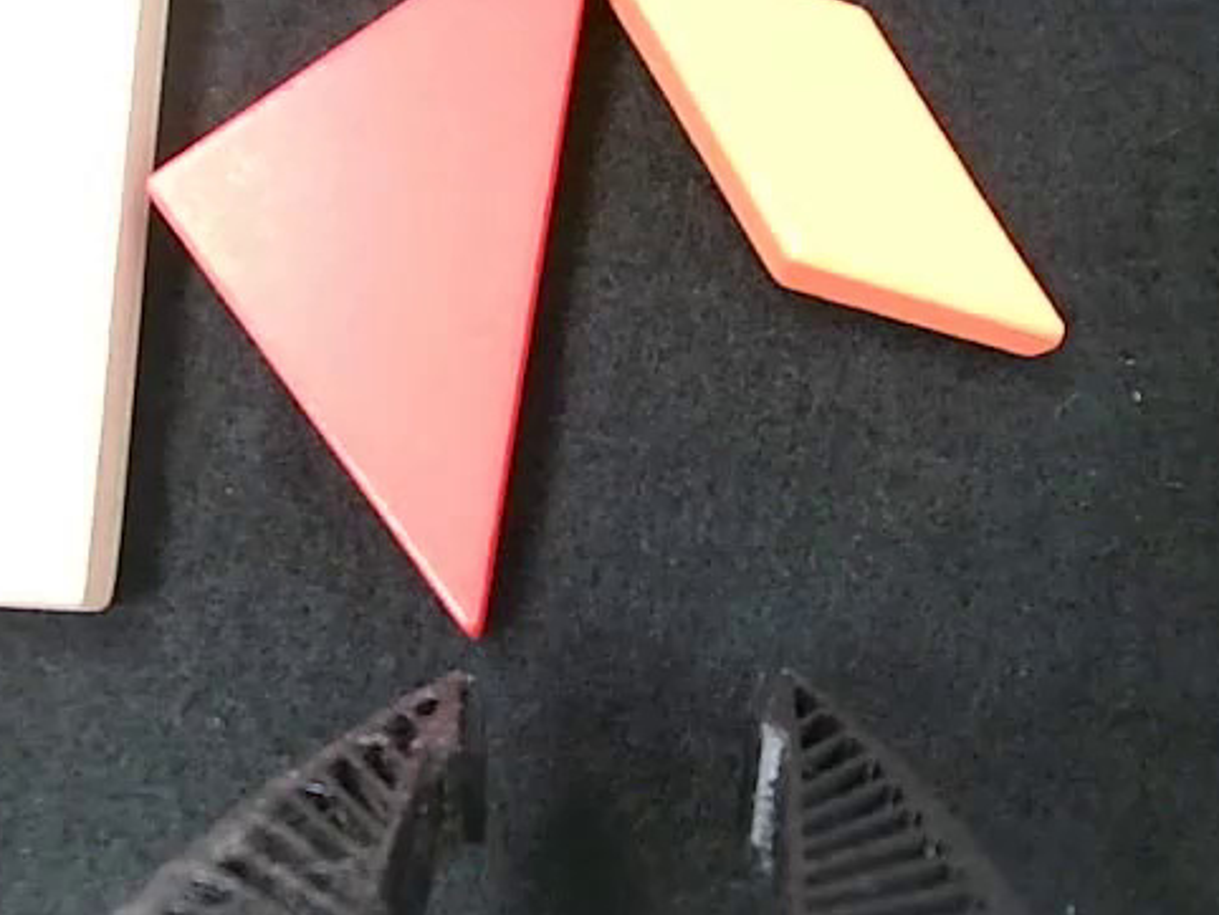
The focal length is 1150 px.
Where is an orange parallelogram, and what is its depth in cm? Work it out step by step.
Location: (833, 152)
Opposite edges: (735, 208), (916, 93)
Size in the image = sqrt((916 - 735)**2 + (208 - 93)**2) = 214 px
Real size ~ 2.8 cm
Distance from the camera = focal length * real size / size in the image = 1150 * 2.8 / 214 = 15.0 cm
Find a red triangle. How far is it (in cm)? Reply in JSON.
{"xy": [403, 264], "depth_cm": 14.2}
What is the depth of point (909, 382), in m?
0.152
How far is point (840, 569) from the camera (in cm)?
15.0
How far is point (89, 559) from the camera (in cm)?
13.9
